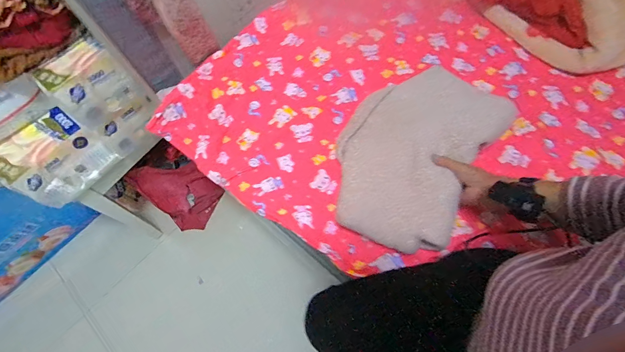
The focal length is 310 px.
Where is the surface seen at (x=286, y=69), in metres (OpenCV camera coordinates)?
(-0.067, -0.272, 0.800)

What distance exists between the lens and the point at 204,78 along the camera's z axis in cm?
74.2

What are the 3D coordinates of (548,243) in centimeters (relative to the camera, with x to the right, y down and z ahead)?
(35.8, 10.2, 47.4)

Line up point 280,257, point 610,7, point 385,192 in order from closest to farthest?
point 385,192
point 610,7
point 280,257

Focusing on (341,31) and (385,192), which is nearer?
(385,192)

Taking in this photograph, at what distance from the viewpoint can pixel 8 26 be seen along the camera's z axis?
1.918ft

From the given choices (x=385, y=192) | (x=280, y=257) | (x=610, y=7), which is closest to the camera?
(x=385, y=192)

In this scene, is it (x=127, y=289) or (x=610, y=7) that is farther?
(x=127, y=289)

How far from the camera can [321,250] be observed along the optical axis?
0.65 meters

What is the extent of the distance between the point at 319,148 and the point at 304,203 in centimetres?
13.5

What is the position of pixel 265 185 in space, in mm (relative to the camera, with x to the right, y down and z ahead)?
(-107, 21, 707)

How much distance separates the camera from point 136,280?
1.20 metres

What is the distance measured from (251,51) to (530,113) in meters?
0.69

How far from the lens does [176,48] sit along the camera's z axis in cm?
66.1

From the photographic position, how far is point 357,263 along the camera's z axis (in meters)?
0.64

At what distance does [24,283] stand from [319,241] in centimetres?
123.0

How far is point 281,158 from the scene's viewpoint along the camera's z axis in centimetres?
72.5

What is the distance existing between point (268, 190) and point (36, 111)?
584 millimetres

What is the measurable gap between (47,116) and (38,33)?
0.22 m

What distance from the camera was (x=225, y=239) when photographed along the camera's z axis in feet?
3.92

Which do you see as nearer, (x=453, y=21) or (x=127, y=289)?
(x=453, y=21)

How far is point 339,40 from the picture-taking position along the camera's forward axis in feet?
2.75

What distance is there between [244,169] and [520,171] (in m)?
0.60
